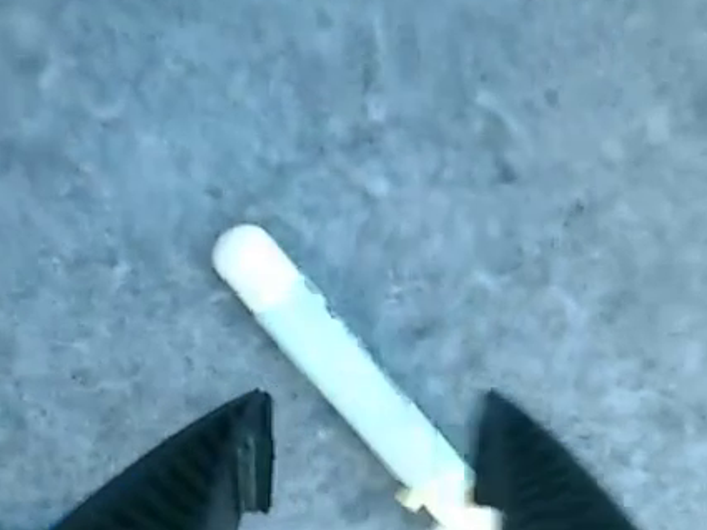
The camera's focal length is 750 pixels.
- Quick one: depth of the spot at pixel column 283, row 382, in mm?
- 156 millimetres.
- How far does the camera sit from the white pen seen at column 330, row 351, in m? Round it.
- 0.15 metres from the camera.
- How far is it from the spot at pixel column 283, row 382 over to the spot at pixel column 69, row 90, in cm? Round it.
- Close to 7 centimetres.
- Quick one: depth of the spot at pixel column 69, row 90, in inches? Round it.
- 5 inches or so.
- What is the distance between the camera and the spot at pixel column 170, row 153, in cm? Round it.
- It's roughly 14 centimetres from the lens.
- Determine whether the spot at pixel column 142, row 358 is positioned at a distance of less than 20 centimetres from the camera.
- yes
